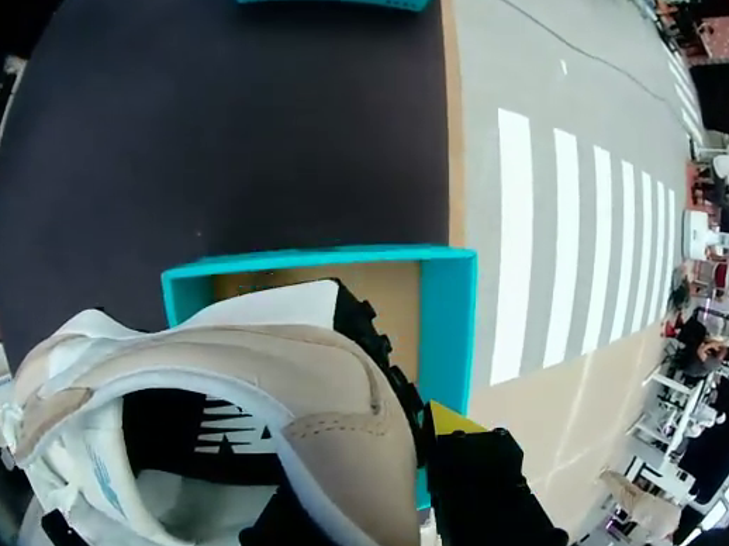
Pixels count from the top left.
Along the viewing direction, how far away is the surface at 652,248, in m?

1.751

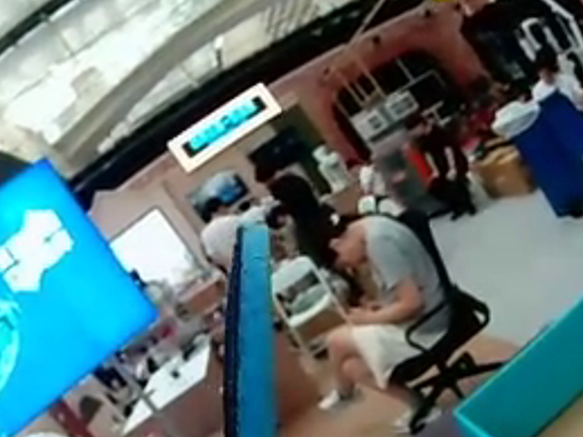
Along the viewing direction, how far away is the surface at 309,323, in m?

3.553

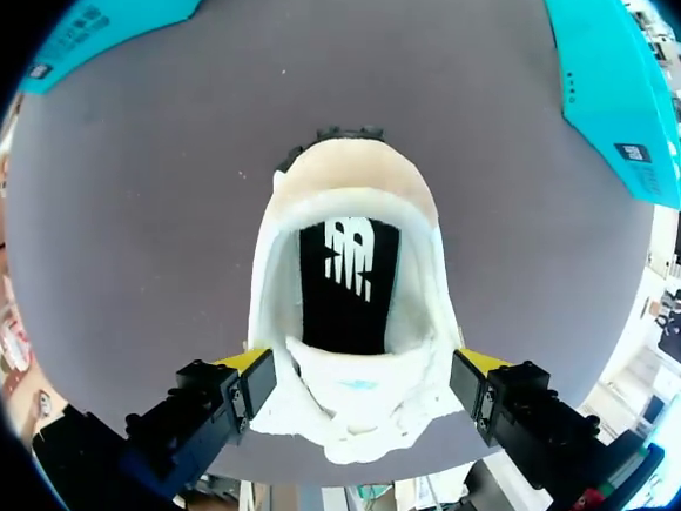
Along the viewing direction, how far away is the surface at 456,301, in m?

0.212

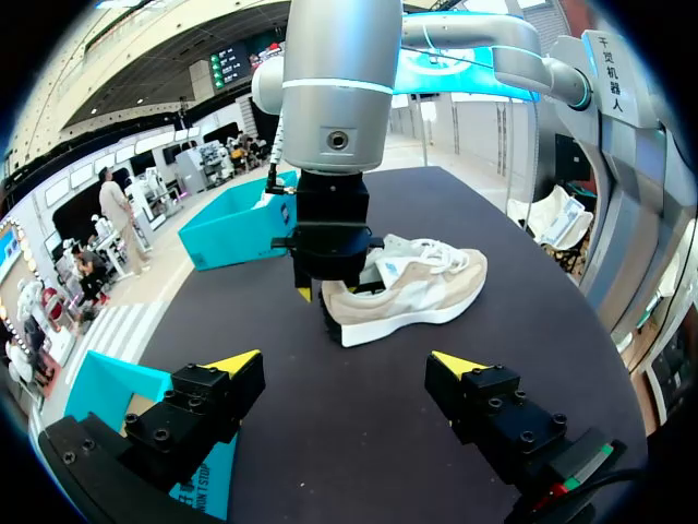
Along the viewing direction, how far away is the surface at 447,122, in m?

4.260

